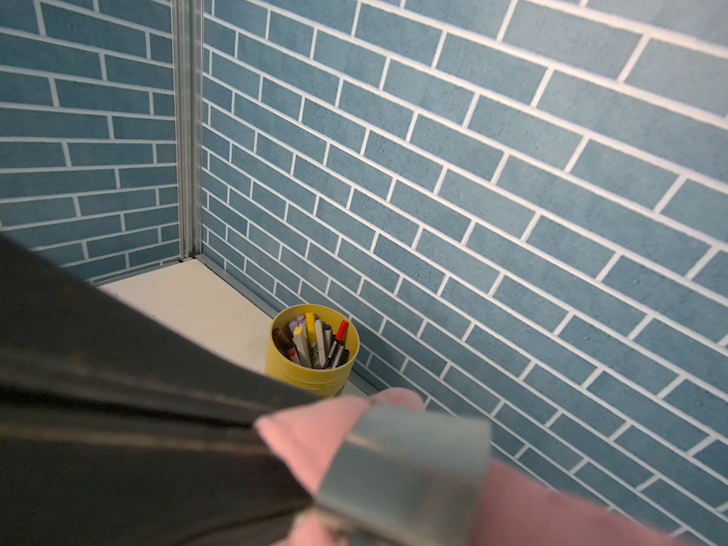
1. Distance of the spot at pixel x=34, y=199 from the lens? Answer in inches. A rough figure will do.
20
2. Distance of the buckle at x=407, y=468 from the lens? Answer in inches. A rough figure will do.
2
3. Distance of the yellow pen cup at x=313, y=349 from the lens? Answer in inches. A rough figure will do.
18
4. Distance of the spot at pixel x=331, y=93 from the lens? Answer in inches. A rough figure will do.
18
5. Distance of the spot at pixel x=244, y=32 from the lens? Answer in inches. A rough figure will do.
20
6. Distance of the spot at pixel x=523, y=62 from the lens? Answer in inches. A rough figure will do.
13
